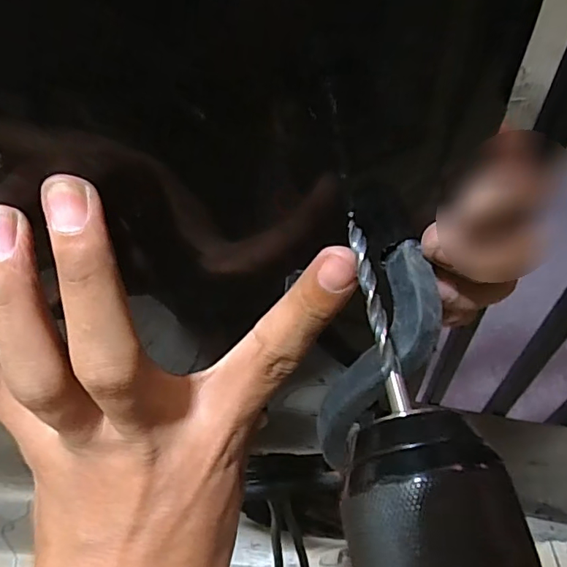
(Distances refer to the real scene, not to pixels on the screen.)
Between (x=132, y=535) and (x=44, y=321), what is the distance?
84 millimetres

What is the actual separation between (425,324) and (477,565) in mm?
71

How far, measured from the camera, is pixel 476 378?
56.41 inches

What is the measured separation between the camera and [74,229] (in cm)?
14.3

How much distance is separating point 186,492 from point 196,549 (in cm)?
2.2

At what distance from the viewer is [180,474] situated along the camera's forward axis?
186 mm

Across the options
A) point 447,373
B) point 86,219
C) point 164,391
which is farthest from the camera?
point 447,373

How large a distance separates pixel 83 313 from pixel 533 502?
48.13 inches

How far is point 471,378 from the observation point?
4.742ft

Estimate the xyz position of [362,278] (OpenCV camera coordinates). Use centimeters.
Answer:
(2.3, -0.2, 15.1)

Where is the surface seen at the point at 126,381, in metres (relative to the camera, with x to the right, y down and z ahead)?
(-0.046, 0.029, 0.154)

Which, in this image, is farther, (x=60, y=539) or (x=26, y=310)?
(x=60, y=539)

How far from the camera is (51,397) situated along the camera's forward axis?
158 mm

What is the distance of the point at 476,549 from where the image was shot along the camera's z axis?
0.108 metres

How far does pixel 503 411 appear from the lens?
762mm

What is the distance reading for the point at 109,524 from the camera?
7.18 inches

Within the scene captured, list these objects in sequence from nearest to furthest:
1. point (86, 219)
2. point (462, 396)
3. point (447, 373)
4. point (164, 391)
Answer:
point (86, 219), point (164, 391), point (447, 373), point (462, 396)

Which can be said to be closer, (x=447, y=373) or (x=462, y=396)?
(x=447, y=373)

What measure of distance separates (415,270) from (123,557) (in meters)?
0.141

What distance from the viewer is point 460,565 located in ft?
0.350

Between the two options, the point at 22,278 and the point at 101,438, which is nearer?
the point at 22,278

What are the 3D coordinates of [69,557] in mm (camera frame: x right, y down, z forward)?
(-76, 97, 183)
